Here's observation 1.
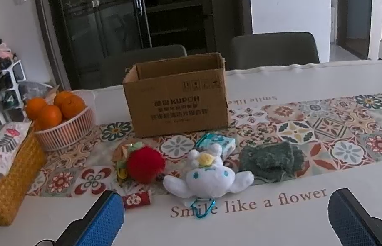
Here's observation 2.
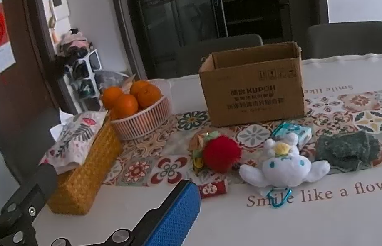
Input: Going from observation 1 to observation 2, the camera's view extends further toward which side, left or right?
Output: Left
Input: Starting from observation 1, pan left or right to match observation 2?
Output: Left
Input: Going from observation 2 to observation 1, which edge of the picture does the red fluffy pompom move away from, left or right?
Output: Right
